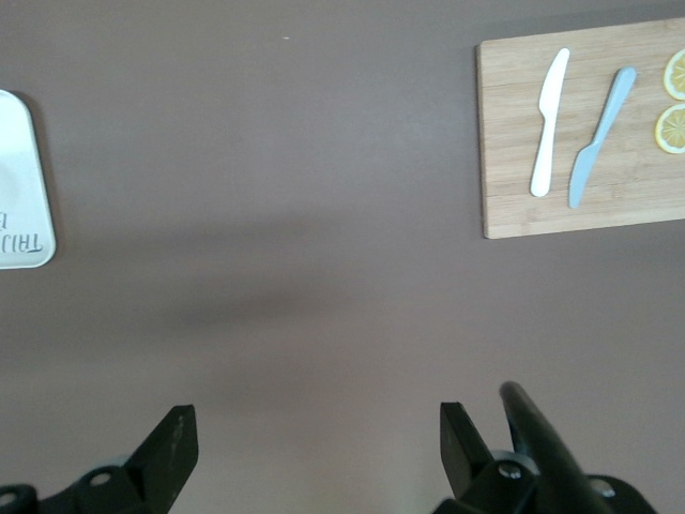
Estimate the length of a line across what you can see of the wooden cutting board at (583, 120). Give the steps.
Physical size ≈ 23.7 cm
Edge pixels: (575, 31), (594, 227)
Apparent size = √((594 − 575)² + (227 − 31)²) = 197 px
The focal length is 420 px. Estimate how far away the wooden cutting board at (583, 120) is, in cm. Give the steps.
Distance = focal length × physical size ÷ apparent size = 420 × 23.7 ÷ 197 = 50.5 cm
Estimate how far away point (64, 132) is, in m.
0.512
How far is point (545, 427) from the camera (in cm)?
12.6
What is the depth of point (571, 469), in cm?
10.1
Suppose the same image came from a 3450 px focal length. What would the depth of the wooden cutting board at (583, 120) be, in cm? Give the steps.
Distance = focal length × physical size ÷ apparent size = 3450 × 23.7 ÷ 197 = 415.1 cm
